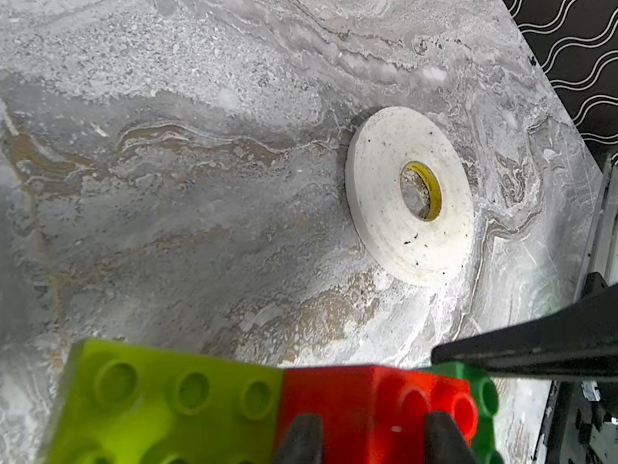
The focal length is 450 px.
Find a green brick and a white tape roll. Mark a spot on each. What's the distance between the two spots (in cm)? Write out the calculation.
Green brick: pixel (166, 427), depth: about 9.9 cm
White tape roll: pixel (415, 246), depth: about 29.8 cm
Offset across the image: about 7.3 cm
Depth offset = 29.8 - 9.9 = 19.9 cm
Total distance = sqrt(offset across the image^2 + depth offset^2) = sqrt(7.3^2 + 19.9^2) = 21.2 cm
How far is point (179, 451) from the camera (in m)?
0.099
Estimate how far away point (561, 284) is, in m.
0.431
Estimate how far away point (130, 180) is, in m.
0.202
